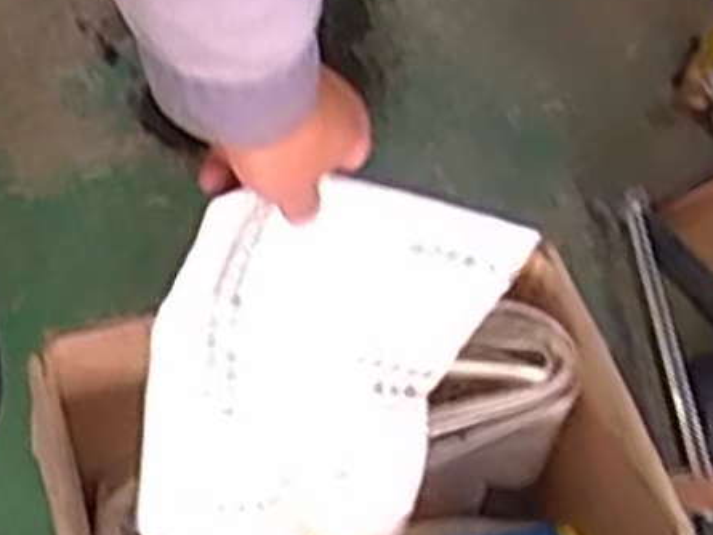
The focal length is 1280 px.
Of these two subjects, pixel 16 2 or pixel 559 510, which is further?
pixel 16 2

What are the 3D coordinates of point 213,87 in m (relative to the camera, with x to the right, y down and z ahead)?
(-0.066, -0.082, 0.589)

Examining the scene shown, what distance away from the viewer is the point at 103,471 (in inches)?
41.55

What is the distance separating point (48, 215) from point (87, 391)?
44.9 cm

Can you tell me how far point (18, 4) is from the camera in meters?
1.627

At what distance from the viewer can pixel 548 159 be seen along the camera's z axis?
60.05 inches

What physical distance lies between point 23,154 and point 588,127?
0.667 m

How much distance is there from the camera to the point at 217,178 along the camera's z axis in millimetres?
704

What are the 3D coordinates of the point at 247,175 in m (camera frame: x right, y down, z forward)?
(-0.057, -0.048, 0.673)

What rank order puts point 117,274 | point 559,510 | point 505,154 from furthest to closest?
point 505,154 → point 117,274 → point 559,510

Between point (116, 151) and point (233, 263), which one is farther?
point (116, 151)

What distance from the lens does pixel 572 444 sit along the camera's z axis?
100.8 cm

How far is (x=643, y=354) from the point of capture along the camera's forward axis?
1375 mm

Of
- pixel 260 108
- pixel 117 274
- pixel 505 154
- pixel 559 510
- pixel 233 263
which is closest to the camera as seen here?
pixel 260 108

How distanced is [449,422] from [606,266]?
0.555 metres

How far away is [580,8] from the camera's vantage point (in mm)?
1710

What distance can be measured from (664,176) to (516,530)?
2.006 ft

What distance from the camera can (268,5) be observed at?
1.783ft

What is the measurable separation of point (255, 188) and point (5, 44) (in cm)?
102.6

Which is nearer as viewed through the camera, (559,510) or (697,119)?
(559,510)

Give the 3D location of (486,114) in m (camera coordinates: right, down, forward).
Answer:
(0.151, -0.179, 1.562)

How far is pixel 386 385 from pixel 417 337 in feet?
0.145

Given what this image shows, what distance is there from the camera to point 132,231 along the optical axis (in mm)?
1430
